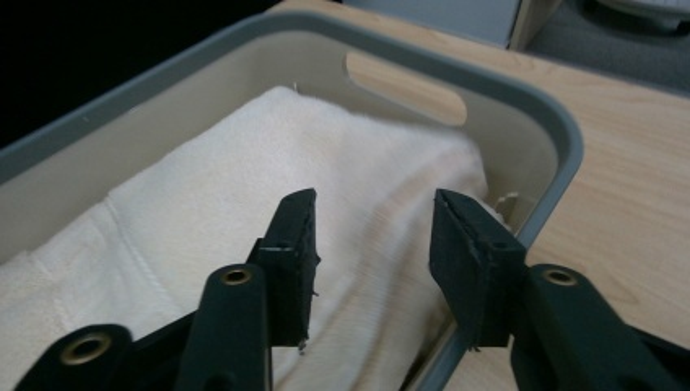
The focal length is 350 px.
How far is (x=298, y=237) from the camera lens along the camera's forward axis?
78mm

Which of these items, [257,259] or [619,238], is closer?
[257,259]

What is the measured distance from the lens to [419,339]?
0.159 meters

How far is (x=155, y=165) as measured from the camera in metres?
0.203

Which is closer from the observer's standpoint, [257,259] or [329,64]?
[257,259]

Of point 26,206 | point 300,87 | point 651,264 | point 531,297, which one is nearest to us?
point 531,297

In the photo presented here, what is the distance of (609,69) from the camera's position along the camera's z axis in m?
1.198

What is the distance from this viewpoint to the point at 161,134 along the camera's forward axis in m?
0.201

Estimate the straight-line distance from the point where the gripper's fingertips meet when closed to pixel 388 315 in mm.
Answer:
67

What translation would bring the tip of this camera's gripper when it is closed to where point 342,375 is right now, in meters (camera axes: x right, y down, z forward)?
(-0.009, 0.068, 0.037)

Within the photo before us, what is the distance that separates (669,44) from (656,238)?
1.530 metres

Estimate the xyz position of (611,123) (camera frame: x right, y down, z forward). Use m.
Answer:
(0.194, -0.053, 0.254)

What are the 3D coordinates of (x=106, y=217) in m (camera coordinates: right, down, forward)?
(-0.128, 0.011, 0.189)

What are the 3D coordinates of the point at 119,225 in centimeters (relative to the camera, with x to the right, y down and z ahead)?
(-11.9, 1.6, 18.6)

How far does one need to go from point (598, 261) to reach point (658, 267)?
1.12 inches

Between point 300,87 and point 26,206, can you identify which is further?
point 300,87

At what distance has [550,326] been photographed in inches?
2.26

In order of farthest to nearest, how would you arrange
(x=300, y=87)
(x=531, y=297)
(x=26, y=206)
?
(x=300, y=87), (x=26, y=206), (x=531, y=297)

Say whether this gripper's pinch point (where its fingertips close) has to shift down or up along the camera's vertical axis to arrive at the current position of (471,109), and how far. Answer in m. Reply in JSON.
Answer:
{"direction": "up", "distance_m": 0.050}

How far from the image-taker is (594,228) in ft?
0.665

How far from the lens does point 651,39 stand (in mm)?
1266

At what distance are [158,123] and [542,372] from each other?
0.676ft

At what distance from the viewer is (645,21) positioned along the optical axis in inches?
52.79

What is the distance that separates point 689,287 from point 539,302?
0.183m

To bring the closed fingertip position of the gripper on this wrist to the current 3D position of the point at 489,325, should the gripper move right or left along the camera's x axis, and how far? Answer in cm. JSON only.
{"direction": "right", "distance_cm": 2.2}

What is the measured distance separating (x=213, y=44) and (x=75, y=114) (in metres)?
0.079

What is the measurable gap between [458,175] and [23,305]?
0.220 m
